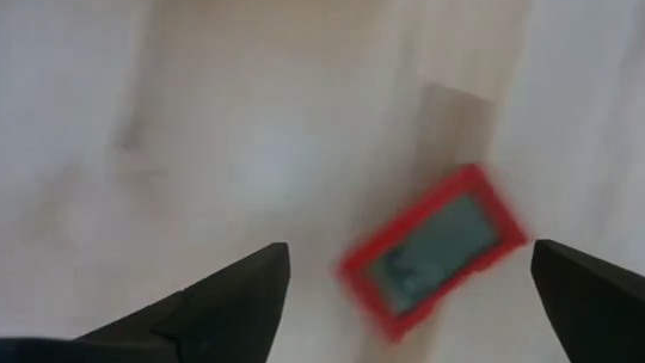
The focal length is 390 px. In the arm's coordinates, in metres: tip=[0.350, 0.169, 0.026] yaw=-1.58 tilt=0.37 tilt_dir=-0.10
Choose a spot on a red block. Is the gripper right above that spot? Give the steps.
Red block: pixel (432, 250)
Spot straight below the gripper: (405, 243)
Offset right in the image ≈ 0.011 m
Offset up in the image ≈ -0.003 m
Image right, in the arm's axes = (cos(yaw), sin(yaw)) = (cos(-1.58), sin(-1.58)) = (-0.009, -1.000)
Image up, in the arm's axes = (-sin(yaw), cos(yaw)) = (1.000, -0.009)
Move = offset right × image right + offset up × image up = 0.011 × (-0.009, -1.000) + (-0.003) × (1.000, -0.009) = (-0.003, -0.011) m
Goal = tip + move = (0.350, 0.169) + (-0.003, -0.011) = (0.347, 0.158) m
Length of the move = √((-0.003)² + (-0.011)²) = 0.011 m
Lined up (within 0.02 m)? 0.011 < 0.02, so yes
